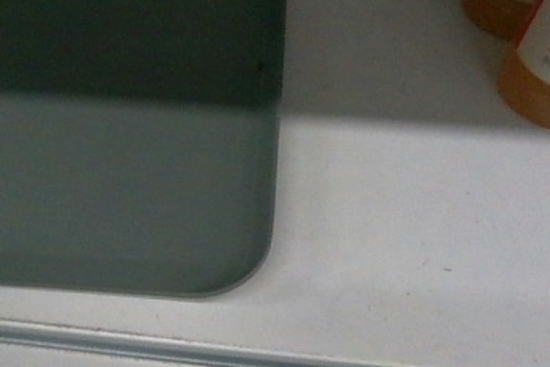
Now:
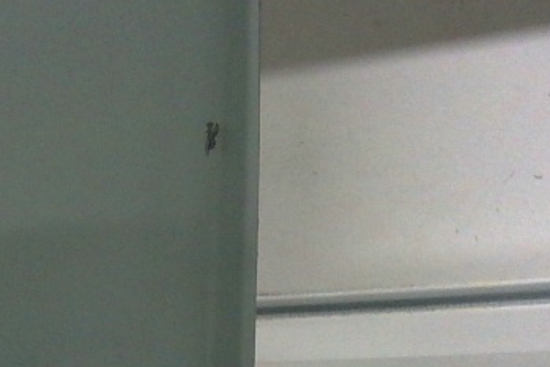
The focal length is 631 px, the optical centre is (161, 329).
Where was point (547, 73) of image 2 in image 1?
[469, 172]
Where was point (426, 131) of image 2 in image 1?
[354, 204]
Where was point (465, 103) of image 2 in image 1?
[393, 184]
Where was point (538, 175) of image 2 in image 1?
[448, 268]
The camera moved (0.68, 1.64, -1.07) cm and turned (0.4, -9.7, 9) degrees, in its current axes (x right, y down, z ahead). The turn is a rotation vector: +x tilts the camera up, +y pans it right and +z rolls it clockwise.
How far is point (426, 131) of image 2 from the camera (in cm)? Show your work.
In image 1: (354, 204)
Lens distortion: small
With the camera's turn undone = (354, 204) rotated by (-0.4, 9.7, -9) degrees = (454, 161)
Disparity in y = 161 − 131 = 30 px
Pixels from centre = 161 − 329 = -168 px
Depth = (focal length × move down − pixels from centre × move ahead) ÷ disparity = (631 × 1.64 − (-168) × (-1.07)) ÷ 30 = (1034.84 − 179.76) ÷ 30 = 855.08 ÷ 30 = 28.5 cm
